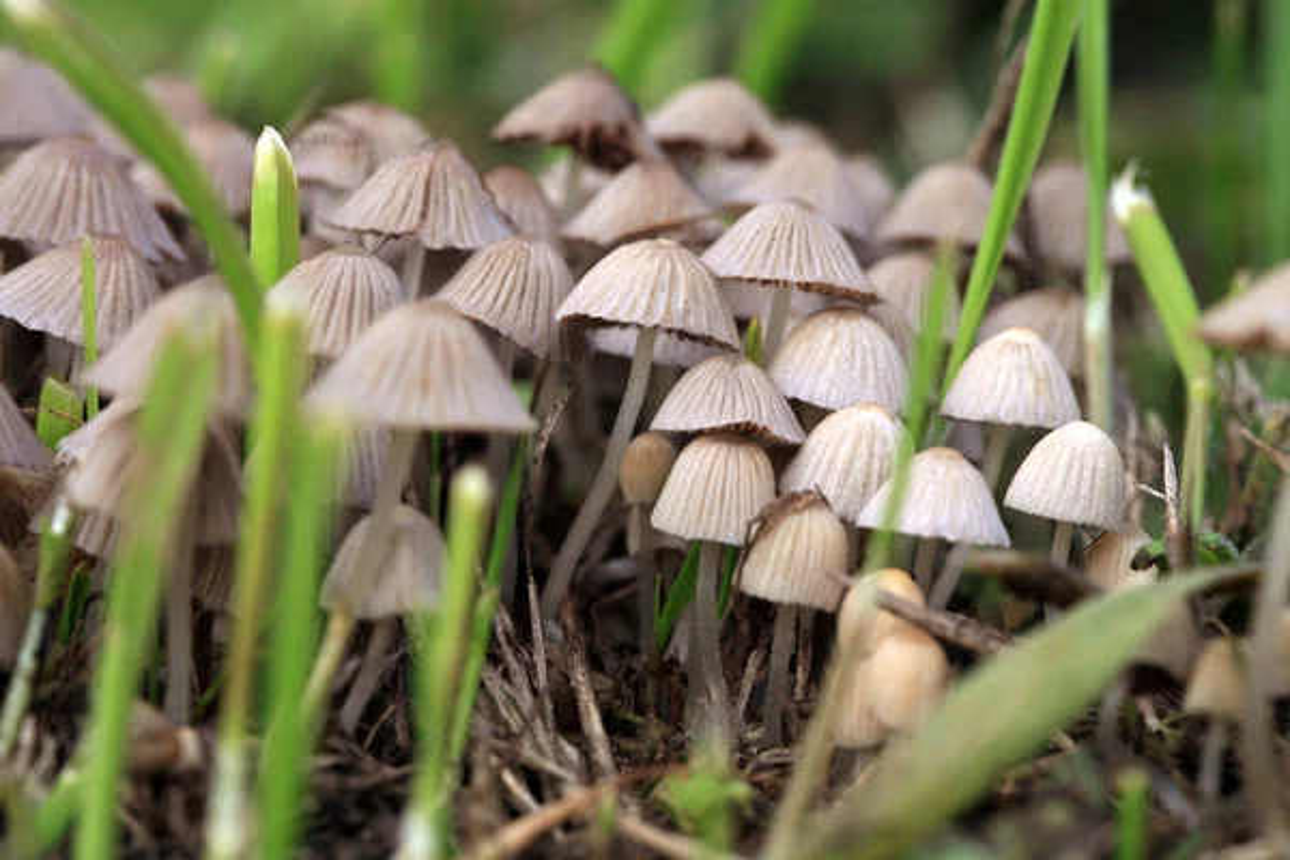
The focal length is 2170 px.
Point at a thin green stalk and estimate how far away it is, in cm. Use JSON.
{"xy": [89, 321], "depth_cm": 16.7}
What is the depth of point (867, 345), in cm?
18.0
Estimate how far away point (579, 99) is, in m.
0.21
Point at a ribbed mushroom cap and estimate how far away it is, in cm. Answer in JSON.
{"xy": [422, 375], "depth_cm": 14.7}
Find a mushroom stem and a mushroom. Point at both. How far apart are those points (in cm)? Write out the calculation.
Mushroom stem: at (600, 476), depth ≈ 18.4 cm
Mushroom: at (646, 308), depth ≈ 17.2 cm
Difference across the image ≈ 1.4 cm
Depth difference = 18.4 − 17.2 = 1.2 cm
Distance = √(difference across the image² + depth difference²) = √(1.4² + 1.2²) = 1.8 cm
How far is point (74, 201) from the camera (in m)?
0.19
